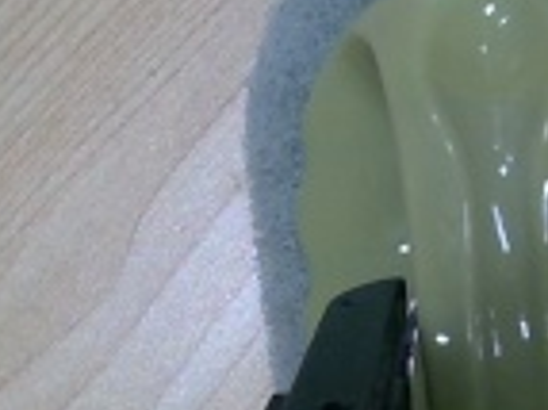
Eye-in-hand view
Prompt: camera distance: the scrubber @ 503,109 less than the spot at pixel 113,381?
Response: yes

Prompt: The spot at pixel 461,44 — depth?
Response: Estimated at 9.3 centimeters.

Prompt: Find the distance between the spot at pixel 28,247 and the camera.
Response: I'd say 16.5 centimeters.

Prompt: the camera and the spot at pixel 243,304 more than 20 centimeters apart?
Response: no

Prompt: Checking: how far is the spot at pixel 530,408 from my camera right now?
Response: Close to 8.7 centimeters.

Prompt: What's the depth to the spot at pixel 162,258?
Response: Its depth is about 15.8 centimeters.

